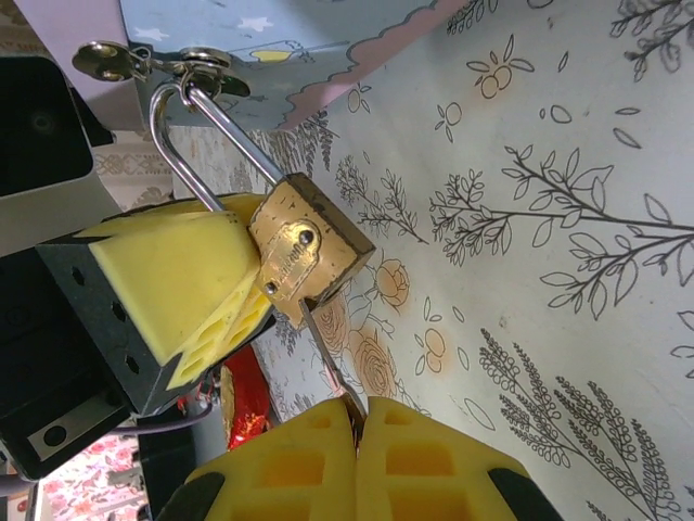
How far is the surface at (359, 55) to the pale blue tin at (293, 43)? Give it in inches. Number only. 0.7
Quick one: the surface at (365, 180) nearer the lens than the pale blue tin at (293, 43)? no
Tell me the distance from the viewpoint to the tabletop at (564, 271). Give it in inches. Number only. 3.4
